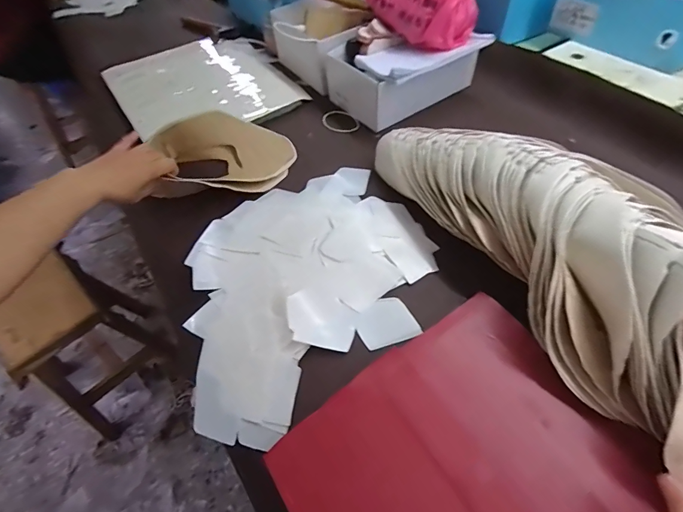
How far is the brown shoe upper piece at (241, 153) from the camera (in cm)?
61.7
